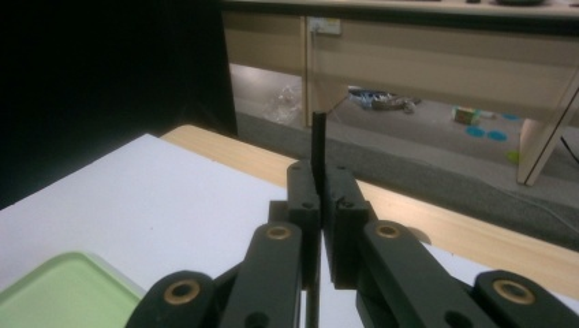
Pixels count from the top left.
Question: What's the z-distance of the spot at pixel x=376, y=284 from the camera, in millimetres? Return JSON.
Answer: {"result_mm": 67}

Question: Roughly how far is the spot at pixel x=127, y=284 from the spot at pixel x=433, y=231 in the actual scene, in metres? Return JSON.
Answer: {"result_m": 0.383}

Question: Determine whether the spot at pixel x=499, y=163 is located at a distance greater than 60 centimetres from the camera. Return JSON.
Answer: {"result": true}

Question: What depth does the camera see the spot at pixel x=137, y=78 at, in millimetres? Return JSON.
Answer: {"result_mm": 930}

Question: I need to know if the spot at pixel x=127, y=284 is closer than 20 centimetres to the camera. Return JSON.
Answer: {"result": false}

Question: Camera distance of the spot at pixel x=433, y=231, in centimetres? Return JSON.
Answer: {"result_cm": 39.6}

